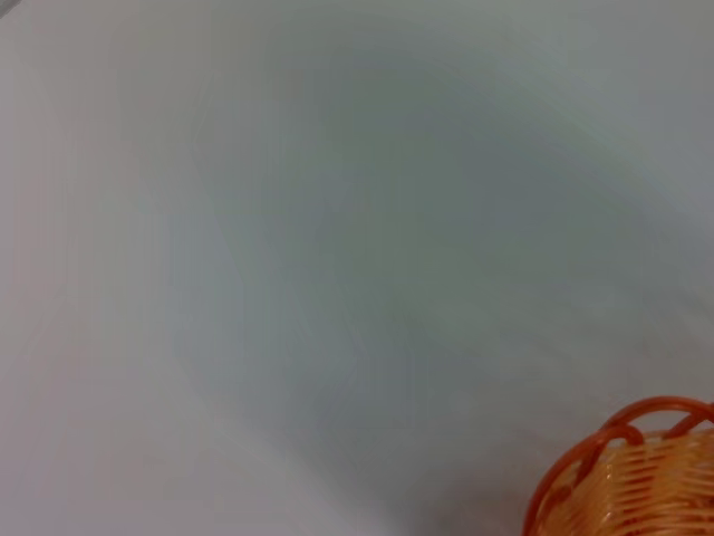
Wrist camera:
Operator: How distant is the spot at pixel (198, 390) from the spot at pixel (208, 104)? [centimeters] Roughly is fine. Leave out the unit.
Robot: 11
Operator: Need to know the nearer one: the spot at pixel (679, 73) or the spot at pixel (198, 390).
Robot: spot at pixel (198, 390)
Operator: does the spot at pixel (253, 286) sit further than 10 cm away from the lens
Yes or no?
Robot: yes
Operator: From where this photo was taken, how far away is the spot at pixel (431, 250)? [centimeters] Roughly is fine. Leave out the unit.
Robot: 25
